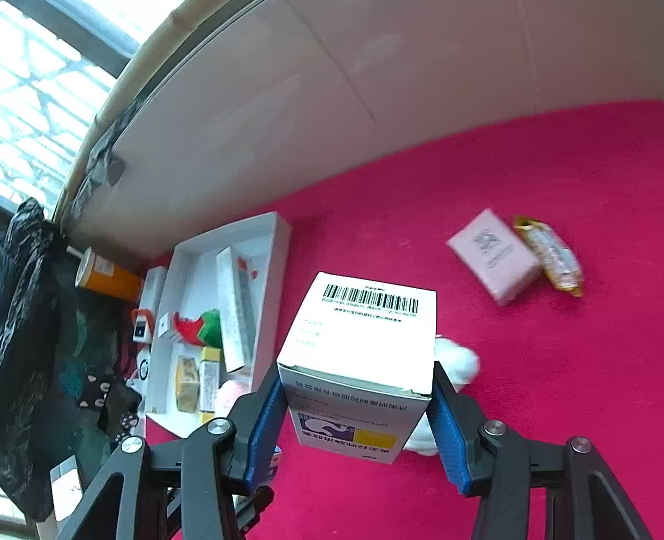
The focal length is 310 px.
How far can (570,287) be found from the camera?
18.3cm

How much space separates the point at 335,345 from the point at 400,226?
247 mm

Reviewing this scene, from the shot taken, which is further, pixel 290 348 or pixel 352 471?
pixel 352 471

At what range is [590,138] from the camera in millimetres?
228

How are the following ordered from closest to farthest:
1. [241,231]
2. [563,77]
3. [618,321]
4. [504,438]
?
[504,438] → [618,321] → [563,77] → [241,231]

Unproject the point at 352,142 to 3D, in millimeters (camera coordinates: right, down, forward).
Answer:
(23, -160, 362)

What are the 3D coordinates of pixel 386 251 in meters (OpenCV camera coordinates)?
(0.057, -0.020, 0.323)

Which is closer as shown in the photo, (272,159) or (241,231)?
(272,159)

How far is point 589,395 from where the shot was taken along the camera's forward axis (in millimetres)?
164

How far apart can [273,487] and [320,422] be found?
261 millimetres

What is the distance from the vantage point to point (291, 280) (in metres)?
0.385

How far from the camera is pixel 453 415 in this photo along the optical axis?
0.079 m

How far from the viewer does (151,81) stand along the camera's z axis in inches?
11.73

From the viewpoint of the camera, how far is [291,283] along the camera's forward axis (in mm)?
383

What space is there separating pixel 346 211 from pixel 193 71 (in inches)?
9.97

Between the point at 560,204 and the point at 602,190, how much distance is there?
2.15 inches

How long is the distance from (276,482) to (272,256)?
0.269 meters

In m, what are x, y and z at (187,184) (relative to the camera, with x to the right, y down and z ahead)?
(-0.227, -0.134, 0.431)

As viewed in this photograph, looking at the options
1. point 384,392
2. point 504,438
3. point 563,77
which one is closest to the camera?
point 504,438

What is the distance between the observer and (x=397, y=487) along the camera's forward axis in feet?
0.726

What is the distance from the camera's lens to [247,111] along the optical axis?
319mm

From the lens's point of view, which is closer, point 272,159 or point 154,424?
point 272,159

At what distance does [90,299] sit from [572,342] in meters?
0.904
